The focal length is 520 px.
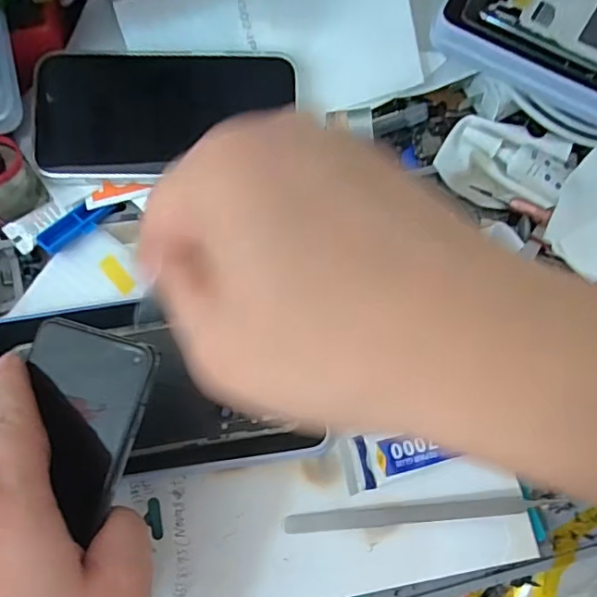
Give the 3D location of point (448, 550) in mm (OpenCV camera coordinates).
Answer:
(79, 134, 250)

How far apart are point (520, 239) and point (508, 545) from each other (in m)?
0.17

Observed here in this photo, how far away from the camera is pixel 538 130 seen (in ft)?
1.05

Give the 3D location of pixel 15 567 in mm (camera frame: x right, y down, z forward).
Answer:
(-96, 93, 165)

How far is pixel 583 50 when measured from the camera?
29.0 cm

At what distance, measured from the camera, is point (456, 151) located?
331mm

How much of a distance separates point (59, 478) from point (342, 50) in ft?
0.90

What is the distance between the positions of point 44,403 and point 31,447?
0.108ft

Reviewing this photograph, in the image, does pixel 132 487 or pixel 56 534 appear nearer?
pixel 56 534

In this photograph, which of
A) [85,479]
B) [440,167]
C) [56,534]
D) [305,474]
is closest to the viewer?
[56,534]

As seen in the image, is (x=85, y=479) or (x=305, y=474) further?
(x=305, y=474)

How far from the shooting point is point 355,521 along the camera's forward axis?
0.26 meters

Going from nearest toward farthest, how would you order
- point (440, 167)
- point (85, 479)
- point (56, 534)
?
point (56, 534), point (85, 479), point (440, 167)

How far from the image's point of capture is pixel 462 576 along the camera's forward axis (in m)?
0.25

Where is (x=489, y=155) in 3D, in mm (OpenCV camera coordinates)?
(111, -76, 322)

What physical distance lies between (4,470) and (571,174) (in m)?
0.32

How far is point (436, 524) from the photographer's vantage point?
255 mm

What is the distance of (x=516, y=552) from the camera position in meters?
0.25

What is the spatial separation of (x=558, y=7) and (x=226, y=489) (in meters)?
0.30

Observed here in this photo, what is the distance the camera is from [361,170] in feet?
0.45

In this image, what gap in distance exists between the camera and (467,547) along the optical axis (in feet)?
0.82
